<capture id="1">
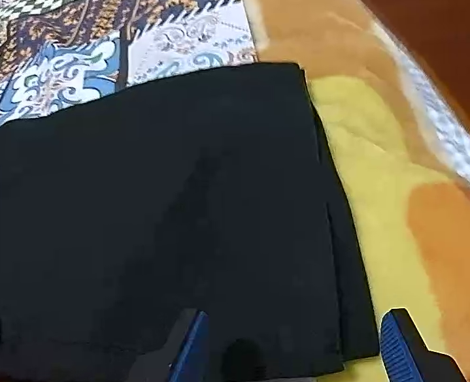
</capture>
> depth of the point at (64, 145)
22.2 cm.
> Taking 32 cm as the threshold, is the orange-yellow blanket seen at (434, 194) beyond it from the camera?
No.
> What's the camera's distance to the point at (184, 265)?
16.2 cm.
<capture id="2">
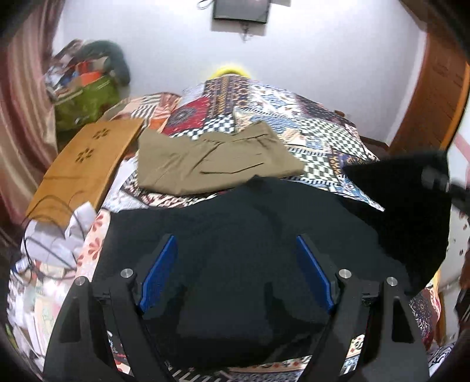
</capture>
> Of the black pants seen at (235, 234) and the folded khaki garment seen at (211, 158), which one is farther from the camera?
The folded khaki garment.
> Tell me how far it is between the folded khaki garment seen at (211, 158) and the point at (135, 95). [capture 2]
145.4 cm.
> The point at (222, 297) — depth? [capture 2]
16.0 cm.
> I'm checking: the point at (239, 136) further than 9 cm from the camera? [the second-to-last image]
Yes.
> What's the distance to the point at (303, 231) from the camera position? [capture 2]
20.8 cm.
